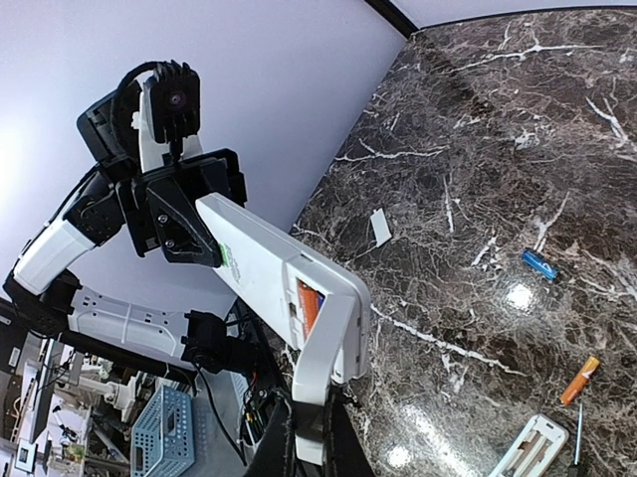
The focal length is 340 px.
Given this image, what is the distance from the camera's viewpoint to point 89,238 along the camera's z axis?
0.323m

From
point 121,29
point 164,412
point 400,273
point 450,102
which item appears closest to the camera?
point 400,273

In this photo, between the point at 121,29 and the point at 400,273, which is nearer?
the point at 400,273

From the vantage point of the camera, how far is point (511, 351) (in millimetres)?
258

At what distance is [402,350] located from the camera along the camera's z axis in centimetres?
36.1

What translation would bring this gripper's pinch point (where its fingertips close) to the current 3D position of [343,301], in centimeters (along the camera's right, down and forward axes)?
(1.1, -3.1, 2.0)

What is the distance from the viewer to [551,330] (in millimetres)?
235

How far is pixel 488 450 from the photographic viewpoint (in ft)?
0.754

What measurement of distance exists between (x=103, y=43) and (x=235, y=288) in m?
0.596

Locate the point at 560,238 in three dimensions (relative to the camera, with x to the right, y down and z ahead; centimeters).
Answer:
(23.4, 0.0, 25.8)

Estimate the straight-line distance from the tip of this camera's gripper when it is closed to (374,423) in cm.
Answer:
30.3

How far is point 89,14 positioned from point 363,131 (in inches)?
23.28

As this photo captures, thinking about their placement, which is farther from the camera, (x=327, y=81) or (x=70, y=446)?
(x=70, y=446)

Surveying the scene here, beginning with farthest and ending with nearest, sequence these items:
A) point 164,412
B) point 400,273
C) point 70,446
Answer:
1. point 70,446
2. point 164,412
3. point 400,273

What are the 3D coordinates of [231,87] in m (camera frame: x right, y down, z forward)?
(-0.151, -0.295, 0.608)

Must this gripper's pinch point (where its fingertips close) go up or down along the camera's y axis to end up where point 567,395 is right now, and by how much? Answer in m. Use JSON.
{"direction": "down", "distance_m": 0.069}

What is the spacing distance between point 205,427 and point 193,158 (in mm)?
632

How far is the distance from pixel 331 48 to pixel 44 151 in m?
0.625

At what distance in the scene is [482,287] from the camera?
313mm

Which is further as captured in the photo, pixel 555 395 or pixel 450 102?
pixel 450 102

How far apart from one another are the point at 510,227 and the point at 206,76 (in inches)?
22.49

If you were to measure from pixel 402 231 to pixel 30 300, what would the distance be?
0.533m

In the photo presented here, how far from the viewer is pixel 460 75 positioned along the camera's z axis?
18.14 inches

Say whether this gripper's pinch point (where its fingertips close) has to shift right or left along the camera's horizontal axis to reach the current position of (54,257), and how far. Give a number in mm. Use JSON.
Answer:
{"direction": "left", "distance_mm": 316}

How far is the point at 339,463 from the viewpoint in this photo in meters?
0.059

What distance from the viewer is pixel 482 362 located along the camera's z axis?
0.278m

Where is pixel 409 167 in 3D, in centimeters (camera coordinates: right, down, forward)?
(14.8, -10.6, 48.1)
